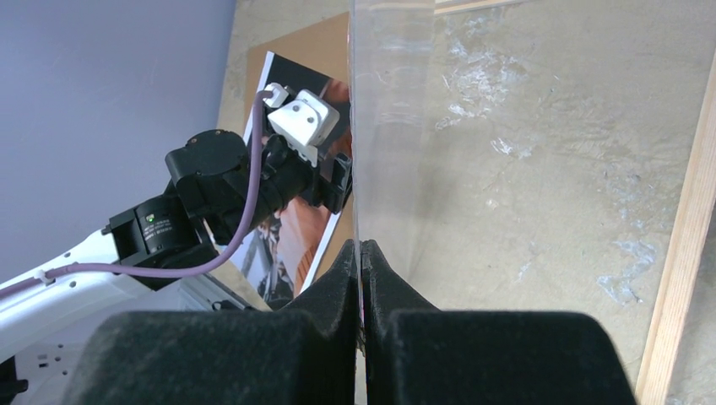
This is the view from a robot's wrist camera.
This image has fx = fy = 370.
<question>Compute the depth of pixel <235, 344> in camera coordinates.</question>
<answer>approximately 32 mm</answer>
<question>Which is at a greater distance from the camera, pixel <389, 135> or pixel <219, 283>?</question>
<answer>pixel <219, 283></answer>
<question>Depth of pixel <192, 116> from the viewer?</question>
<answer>approximately 786 mm</answer>
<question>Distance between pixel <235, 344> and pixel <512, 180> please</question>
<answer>approximately 397 mm</answer>
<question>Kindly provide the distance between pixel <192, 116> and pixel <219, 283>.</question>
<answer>approximately 360 mm</answer>
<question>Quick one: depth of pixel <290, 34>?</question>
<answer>approximately 624 mm</answer>
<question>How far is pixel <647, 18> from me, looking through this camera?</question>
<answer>approximately 319 mm</answer>
